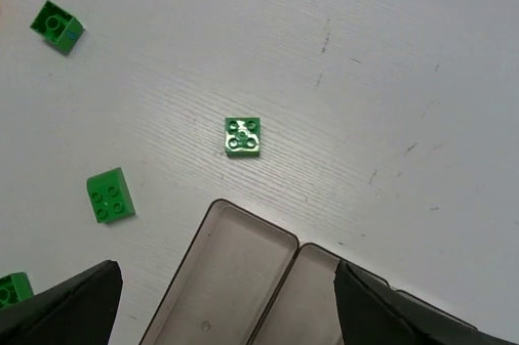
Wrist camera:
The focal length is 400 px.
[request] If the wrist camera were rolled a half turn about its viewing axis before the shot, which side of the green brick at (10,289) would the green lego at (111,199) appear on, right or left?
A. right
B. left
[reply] B.
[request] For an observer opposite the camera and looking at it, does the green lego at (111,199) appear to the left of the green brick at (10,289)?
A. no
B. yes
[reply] B.
